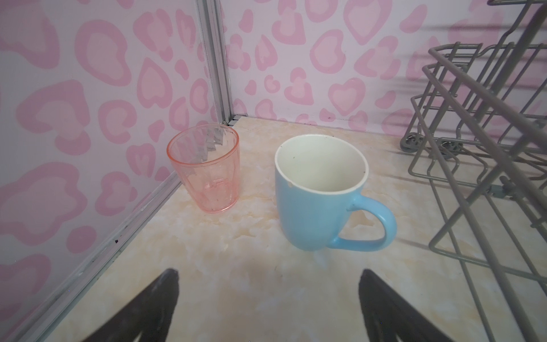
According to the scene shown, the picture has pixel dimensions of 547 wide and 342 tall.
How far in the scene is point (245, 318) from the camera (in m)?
0.18

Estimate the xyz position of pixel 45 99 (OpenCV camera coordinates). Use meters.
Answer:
(-0.238, -0.073, 0.206)

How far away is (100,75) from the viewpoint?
0.25 metres

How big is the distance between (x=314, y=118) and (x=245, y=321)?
404 millimetres

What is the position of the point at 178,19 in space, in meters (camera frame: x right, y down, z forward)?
(-0.158, -0.256, 0.345)

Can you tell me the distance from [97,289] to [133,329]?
19.8cm

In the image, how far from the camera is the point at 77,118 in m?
0.23

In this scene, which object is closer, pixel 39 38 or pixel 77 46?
pixel 39 38

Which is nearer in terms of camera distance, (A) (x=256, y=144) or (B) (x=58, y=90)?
(B) (x=58, y=90)

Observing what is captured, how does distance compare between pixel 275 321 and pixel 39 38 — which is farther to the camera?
pixel 39 38

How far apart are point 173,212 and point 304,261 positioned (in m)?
0.19

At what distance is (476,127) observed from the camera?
0.14 metres

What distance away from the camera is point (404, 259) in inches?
8.29

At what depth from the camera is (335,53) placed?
14.87 inches

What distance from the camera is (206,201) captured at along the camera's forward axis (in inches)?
9.50

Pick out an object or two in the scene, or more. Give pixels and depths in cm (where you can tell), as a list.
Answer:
- blue mug (320,189)
- salmon tumbler (206,169): 20.1 cm

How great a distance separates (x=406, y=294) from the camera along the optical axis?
0.613 feet

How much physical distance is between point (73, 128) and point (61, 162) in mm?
40
